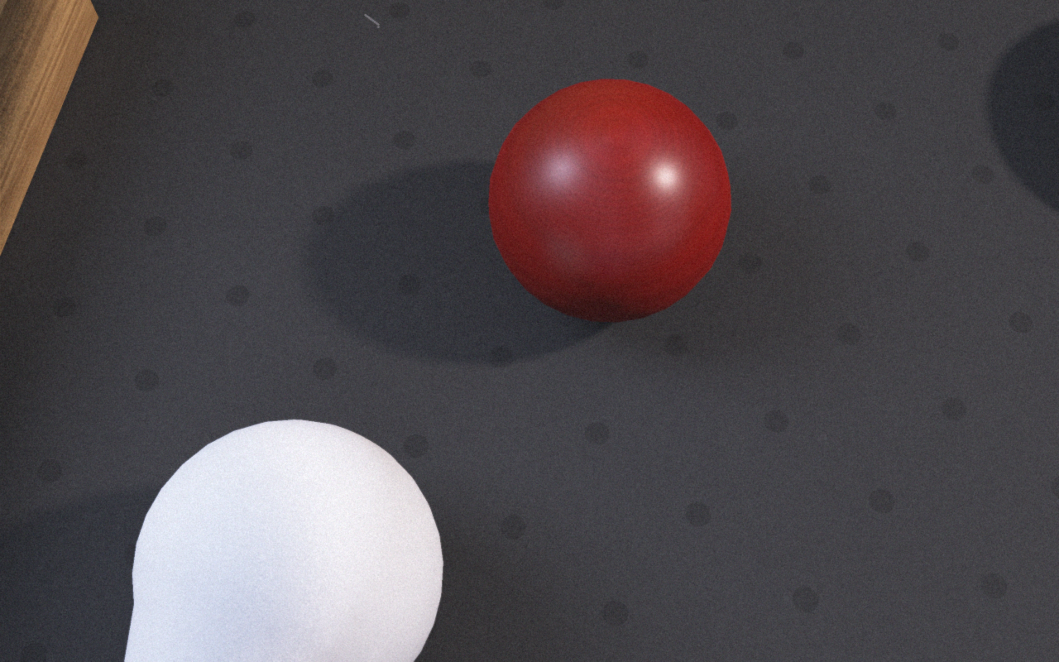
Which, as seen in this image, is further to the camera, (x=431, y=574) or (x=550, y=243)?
(x=550, y=243)

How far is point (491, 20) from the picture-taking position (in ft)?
0.902

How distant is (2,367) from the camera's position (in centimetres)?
24.1

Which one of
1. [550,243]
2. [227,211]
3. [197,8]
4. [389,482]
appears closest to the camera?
[389,482]

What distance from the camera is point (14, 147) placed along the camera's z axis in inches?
9.76

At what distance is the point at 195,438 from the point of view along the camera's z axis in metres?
0.235

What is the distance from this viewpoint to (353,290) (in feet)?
0.813

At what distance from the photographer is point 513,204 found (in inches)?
8.59

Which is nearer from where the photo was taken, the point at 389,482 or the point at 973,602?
the point at 389,482

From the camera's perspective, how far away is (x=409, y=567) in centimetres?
18.9

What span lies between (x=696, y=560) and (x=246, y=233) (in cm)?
10.6

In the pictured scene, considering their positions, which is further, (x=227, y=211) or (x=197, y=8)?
(x=197, y=8)

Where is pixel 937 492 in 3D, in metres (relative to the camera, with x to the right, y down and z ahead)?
(0.072, 0.029, 0.231)

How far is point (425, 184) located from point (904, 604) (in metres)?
0.119

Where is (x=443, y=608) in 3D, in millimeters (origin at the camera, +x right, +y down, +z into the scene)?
(-15, 47, 222)

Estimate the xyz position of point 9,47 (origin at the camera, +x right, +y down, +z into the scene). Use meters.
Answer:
(-0.096, -0.052, 0.240)

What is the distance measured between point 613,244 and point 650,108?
0.079 feet

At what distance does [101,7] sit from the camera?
27.6 cm

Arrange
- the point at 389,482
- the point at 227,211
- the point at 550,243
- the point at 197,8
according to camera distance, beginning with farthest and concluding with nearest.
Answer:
the point at 197,8, the point at 227,211, the point at 550,243, the point at 389,482

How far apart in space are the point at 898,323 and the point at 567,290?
0.068 m

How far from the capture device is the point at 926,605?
22.2 centimetres

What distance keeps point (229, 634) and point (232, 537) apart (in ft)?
0.043

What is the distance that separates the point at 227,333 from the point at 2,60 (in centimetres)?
6.4
